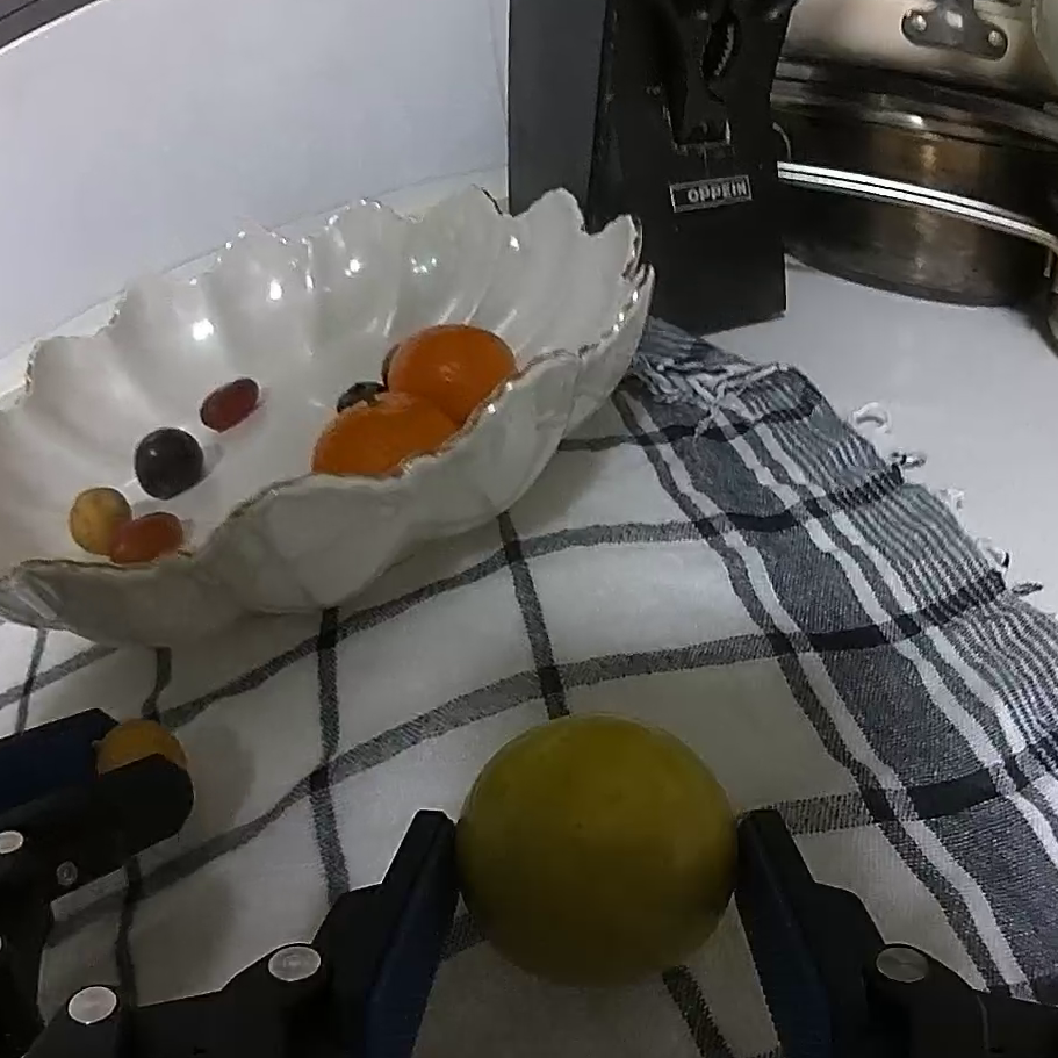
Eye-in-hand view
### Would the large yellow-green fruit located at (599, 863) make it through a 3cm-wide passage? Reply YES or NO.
NO.

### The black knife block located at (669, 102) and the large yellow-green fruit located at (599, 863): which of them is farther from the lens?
The black knife block.

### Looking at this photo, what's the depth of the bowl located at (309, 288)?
31.1cm.

